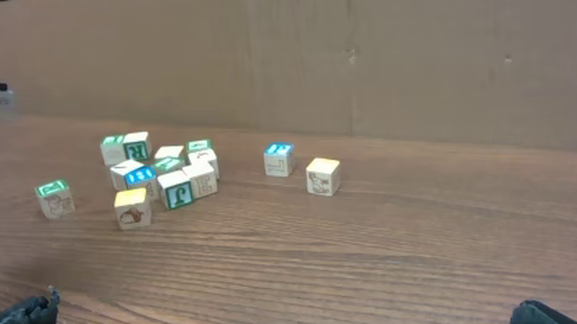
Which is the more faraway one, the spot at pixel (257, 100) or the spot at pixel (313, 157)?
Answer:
spot at pixel (257, 100)
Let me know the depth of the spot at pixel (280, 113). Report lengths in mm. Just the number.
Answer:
679
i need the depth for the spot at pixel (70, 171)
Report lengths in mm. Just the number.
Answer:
612
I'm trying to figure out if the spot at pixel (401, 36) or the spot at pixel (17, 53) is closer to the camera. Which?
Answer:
spot at pixel (401, 36)
